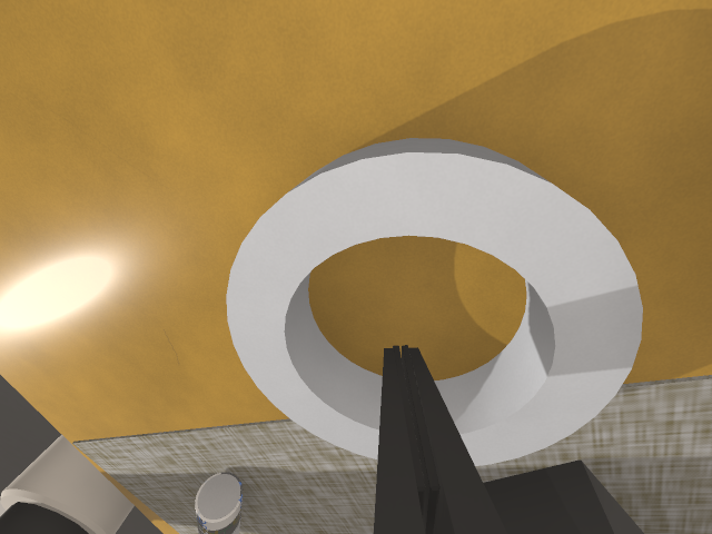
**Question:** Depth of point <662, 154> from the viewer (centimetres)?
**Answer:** 7.7 centimetres

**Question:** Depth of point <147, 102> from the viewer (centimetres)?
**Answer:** 9.3 centimetres

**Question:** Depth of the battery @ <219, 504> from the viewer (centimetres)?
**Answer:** 18.0 centimetres

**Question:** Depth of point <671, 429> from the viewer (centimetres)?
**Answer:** 11.8 centimetres

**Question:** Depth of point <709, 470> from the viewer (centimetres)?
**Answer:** 12.4 centimetres

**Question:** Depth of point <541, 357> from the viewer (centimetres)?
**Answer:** 8.9 centimetres

